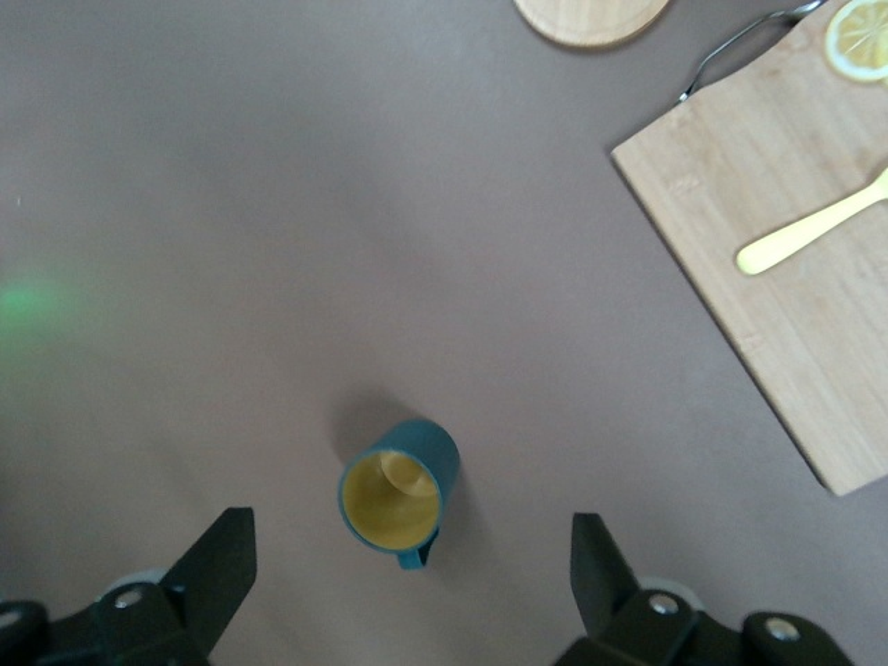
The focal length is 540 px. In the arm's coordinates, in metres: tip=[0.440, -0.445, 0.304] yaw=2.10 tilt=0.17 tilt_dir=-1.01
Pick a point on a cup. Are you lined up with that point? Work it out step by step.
Cup: at (396, 486)
Spot straight below the gripper: (499, 376)
Offset right in the picture ≈ -0.093 m
Offset up in the picture ≈ -0.100 m
Picture right, in the arm's axes = (cos(yaw), sin(yaw)) = (cos(2.10), sin(2.10)) = (-0.505, 0.863)
Picture up, in the arm's axes = (-sin(yaw), cos(yaw)) = (-0.863, -0.505)
Move = offset right * picture right + offset up * picture up = -0.093 * (-0.505, 0.863) + (-0.100) * (-0.863, -0.505) = (0.133, -0.030) m
Goal = tip + move = (0.440, -0.445) + (0.133, -0.030) = (0.573, -0.475) m
Distance to move = sqrt(0.133^2 + (-0.030)^2) = 0.136 m
Lined up (within 0.02 m)? 0.136 >= 0.02, so no
